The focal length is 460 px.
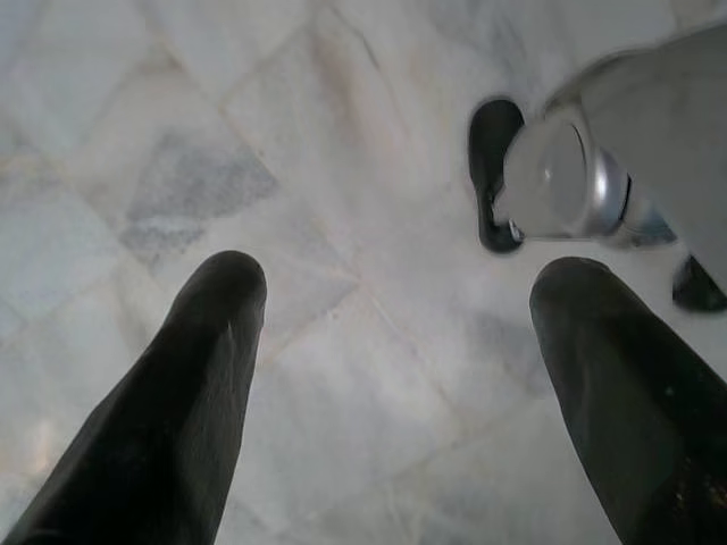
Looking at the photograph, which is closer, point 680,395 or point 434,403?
point 680,395

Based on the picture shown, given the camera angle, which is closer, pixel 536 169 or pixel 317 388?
pixel 536 169

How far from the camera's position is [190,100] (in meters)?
0.56

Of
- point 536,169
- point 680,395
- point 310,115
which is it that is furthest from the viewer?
point 310,115

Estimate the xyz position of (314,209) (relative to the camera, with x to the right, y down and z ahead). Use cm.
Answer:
(-6.5, -8.0, 56.7)

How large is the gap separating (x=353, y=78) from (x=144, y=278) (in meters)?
0.37

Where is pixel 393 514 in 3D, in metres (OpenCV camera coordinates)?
(0.038, 0.334, 0.629)

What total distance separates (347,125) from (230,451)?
50.4 cm

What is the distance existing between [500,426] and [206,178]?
1.611 ft

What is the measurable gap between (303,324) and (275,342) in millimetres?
47

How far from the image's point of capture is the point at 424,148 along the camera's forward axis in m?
0.53

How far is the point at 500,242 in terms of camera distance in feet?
1.73

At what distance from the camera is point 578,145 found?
0.730ft

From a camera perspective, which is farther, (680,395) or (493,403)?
(493,403)

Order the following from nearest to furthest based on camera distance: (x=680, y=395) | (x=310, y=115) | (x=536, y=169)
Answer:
(x=680, y=395)
(x=536, y=169)
(x=310, y=115)

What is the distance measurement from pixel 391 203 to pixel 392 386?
0.782 feet

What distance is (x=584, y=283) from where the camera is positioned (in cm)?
9.0

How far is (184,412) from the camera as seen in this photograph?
2.37 inches

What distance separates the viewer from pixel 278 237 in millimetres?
578

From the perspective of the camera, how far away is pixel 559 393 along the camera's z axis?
9.3 cm

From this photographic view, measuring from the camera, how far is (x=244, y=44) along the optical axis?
53.8cm

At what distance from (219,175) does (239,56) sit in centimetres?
14.3

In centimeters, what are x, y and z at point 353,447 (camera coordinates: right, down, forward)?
(-1.7, 23.8, 62.3)
